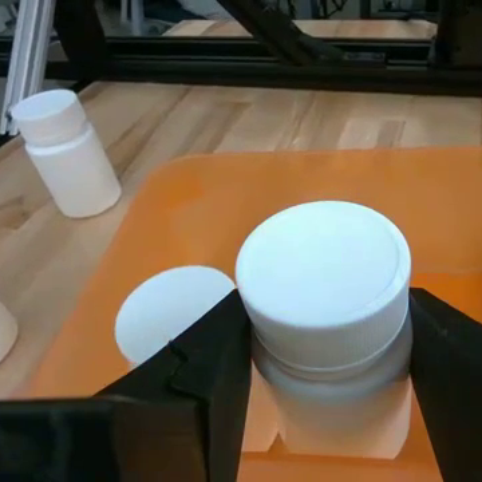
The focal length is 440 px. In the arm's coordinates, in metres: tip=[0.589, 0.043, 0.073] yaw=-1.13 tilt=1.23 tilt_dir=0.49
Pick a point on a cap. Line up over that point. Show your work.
Cap: at (326, 368)
Where the gripper would land: (337, 312)
Offset right in the picture: about -0.004 m
Offset up in the picture: about -0.015 m
Picture right, in the arm's axes = (cos(yaw), sin(yaw)) = (cos(-1.13), sin(-1.13)) = (0.427, -0.904)
Picture up, in the arm's axes = (-sin(yaw), cos(yaw)) = (0.904, 0.427)
Move = offset right * picture right + offset up * picture up = -0.004 * (0.427, -0.904) + (-0.015) * (0.904, 0.427) = (-0.015, -0.003) m
New position = tip + move = (0.589, 0.043) + (-0.015, -0.003) = (0.574, 0.040) m
Distance to move = sqrt((-0.015)^2 + (-0.003)^2) = 0.015 m
Lined up to begin with (within 0.02 m)? 0.015 < 0.02, so yes
